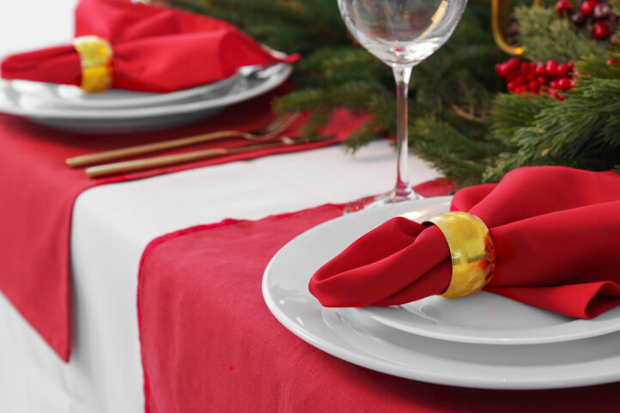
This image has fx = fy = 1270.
The actual length of the gold napkin ring at <466, 252> is close to 51mm.
The camera's distance to the gold napkin ring at <466, 252> comes out to 782mm.
The depth of the white dinner plate at <507, 318> is 776mm.
